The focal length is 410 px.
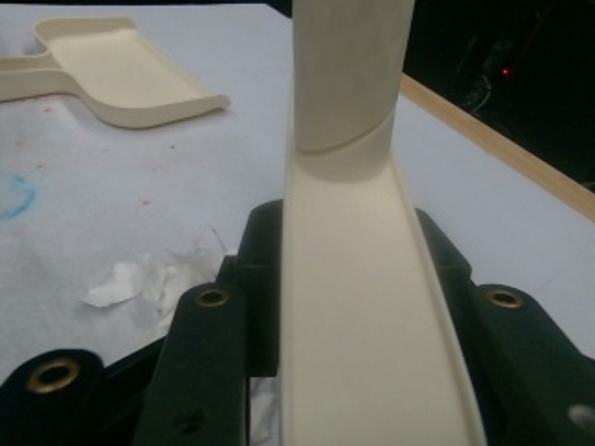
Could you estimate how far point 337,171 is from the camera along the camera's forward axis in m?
0.10

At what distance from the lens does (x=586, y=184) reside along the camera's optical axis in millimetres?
1481

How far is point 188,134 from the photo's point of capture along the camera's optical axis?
0.31 meters

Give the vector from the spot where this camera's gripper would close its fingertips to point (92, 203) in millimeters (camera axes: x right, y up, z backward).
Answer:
(-132, 18, -127)

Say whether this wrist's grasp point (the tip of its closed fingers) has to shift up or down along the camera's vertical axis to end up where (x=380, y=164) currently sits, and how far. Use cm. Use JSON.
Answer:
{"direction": "up", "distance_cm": 2.1}

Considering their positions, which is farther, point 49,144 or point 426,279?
point 49,144

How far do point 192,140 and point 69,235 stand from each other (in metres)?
0.12

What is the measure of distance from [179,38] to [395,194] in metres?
0.42

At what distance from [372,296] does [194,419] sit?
0.04 meters

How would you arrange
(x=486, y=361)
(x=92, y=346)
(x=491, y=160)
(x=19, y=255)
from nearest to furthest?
1. (x=486, y=361)
2. (x=92, y=346)
3. (x=19, y=255)
4. (x=491, y=160)

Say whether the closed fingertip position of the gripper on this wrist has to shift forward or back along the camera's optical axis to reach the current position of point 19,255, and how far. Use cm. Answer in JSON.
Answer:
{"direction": "forward", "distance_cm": 9.2}

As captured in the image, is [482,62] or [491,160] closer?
[491,160]

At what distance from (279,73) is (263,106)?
0.260 ft

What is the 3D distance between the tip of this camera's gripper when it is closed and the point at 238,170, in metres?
0.19

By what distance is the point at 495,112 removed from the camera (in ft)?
5.85

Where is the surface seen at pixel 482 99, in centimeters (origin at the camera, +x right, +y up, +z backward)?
(82.3, 55.0, -177.9)

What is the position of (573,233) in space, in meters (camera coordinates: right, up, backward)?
(0.221, -0.008, -0.319)

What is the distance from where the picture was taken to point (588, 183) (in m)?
1.48

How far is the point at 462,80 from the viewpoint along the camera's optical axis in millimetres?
1729

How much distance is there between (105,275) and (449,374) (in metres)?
0.19

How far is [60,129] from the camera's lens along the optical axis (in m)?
0.28

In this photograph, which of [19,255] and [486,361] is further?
[19,255]

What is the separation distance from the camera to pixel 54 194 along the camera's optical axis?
24.0cm

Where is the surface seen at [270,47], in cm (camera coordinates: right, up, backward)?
(-3.1, 20.6, -47.3)

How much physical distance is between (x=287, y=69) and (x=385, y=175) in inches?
14.66

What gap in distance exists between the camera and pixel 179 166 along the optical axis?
0.921ft

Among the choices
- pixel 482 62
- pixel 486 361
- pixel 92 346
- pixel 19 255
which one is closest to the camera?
pixel 486 361
